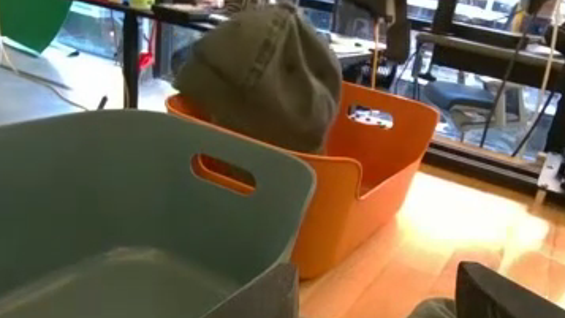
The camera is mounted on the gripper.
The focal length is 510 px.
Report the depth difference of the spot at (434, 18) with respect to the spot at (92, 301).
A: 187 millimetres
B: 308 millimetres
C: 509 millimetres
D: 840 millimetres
D: 840 millimetres

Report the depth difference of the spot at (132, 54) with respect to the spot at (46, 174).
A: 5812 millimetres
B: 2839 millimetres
B: 2839 millimetres

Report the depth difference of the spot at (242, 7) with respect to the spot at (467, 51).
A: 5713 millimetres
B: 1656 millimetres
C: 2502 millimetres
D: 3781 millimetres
B: 1656 millimetres

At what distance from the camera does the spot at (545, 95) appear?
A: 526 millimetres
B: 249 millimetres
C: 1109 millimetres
C: 1109 millimetres

